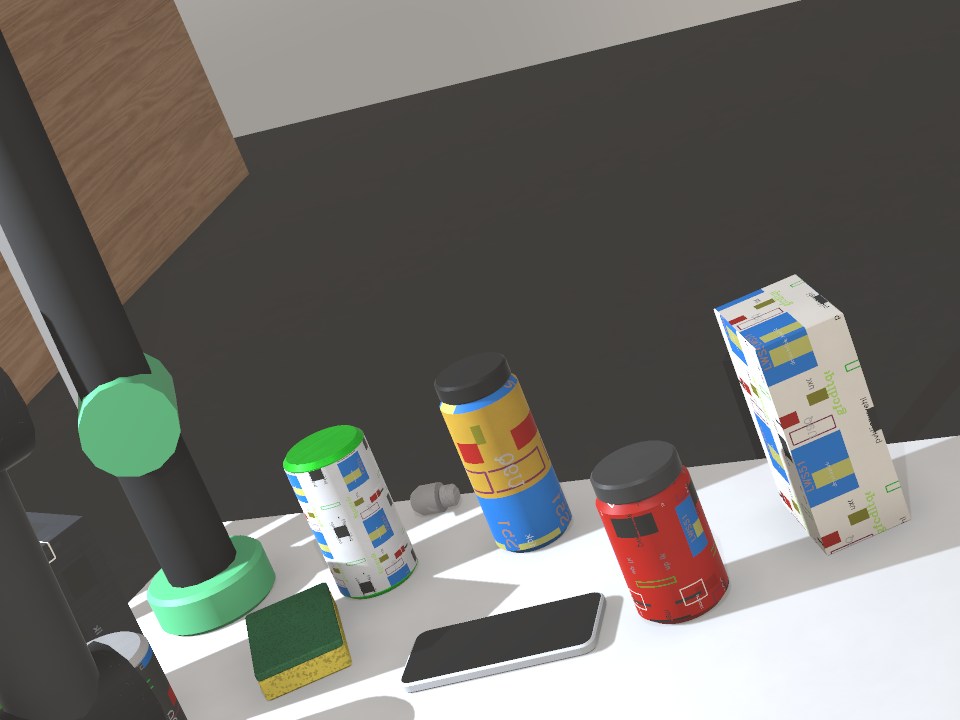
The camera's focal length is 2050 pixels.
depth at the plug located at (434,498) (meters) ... 1.7
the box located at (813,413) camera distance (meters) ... 1.3
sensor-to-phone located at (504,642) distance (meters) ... 1.4
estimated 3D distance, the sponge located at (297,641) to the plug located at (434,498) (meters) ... 0.2
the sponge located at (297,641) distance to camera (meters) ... 1.5
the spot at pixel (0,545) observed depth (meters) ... 1.2
